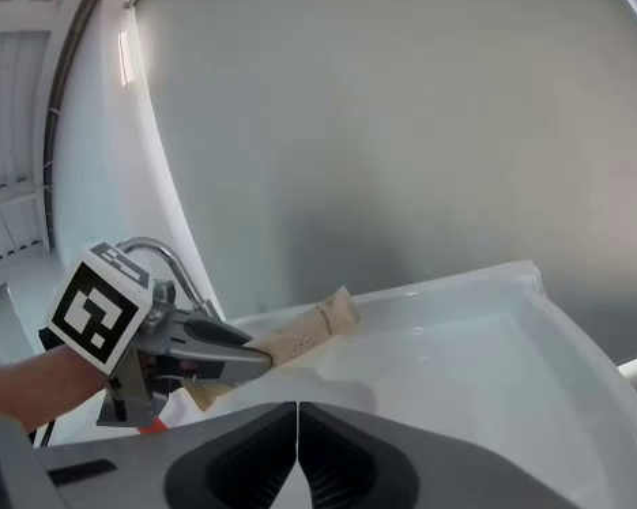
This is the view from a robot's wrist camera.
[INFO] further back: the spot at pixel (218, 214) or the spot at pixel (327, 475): The spot at pixel (218, 214)
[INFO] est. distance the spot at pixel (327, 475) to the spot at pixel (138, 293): 148 millimetres
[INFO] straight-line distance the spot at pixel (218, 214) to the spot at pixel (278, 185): 204 millimetres
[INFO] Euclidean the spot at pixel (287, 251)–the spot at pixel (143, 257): 423 millimetres
